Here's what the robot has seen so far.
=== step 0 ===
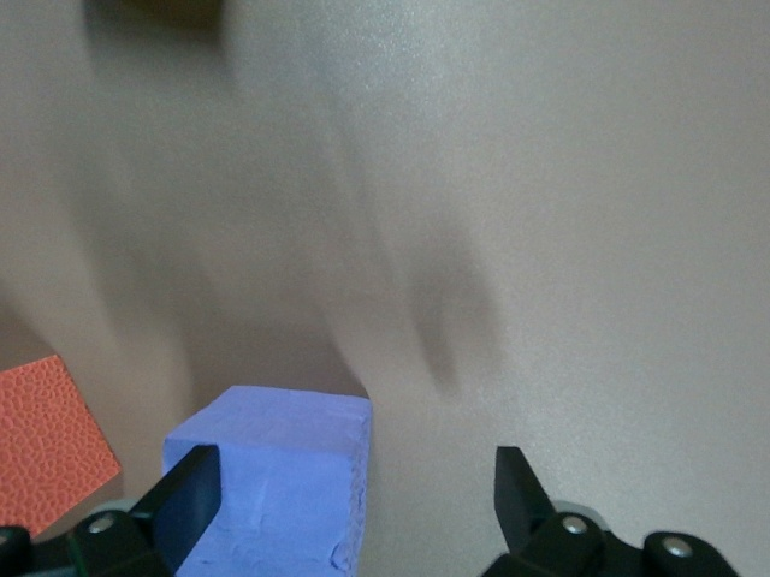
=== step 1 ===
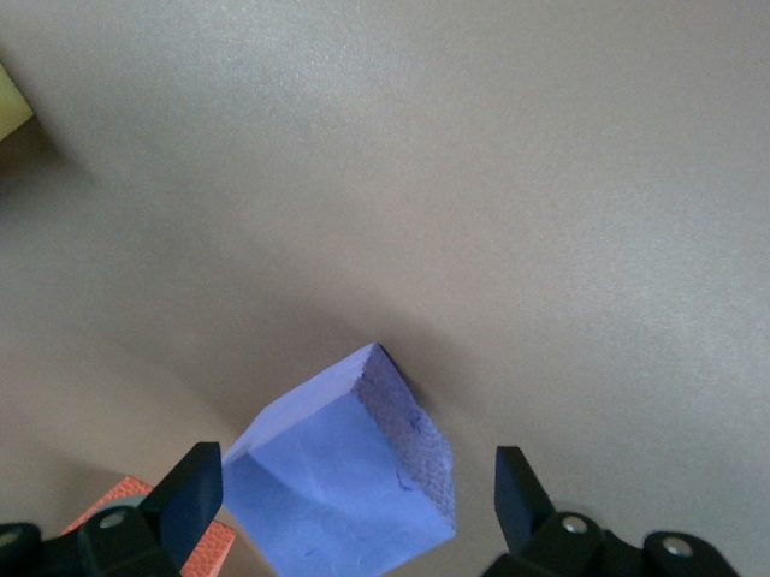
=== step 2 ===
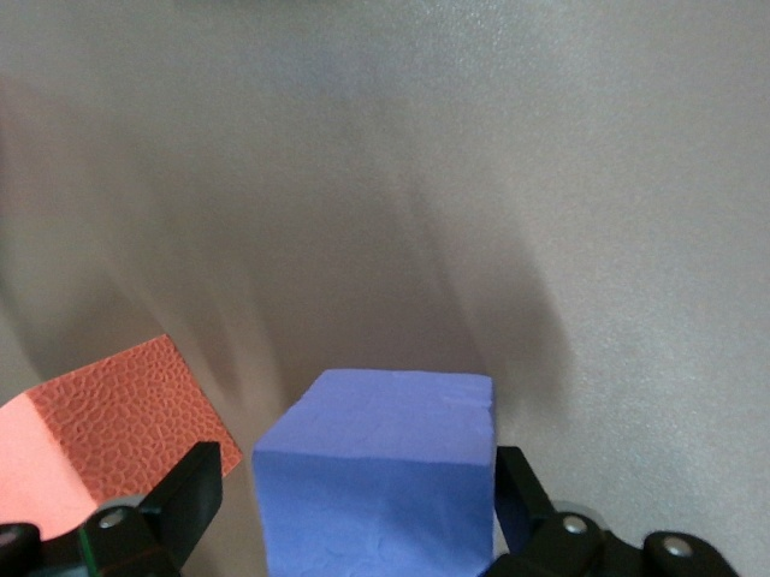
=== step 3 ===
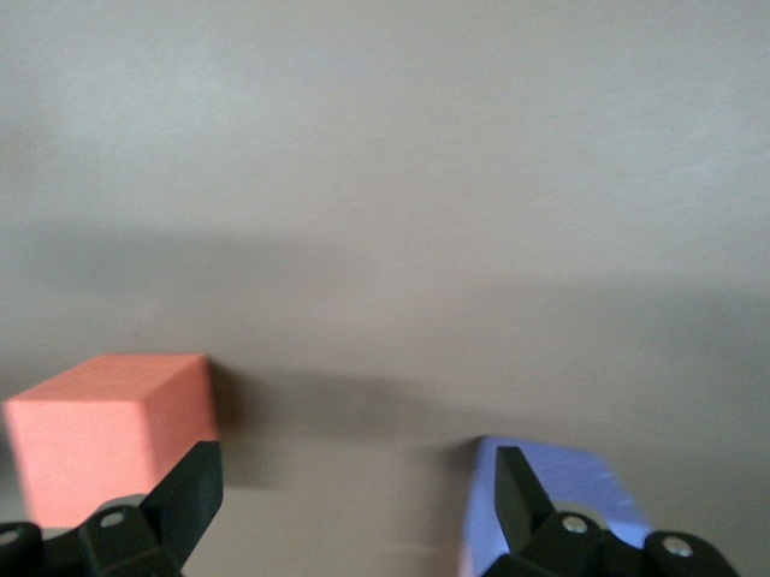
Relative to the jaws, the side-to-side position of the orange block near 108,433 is four inches left.
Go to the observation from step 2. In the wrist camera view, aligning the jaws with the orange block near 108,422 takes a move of three inches left and one inch up.
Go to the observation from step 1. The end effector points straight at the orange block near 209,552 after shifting three inches left and two inches down.
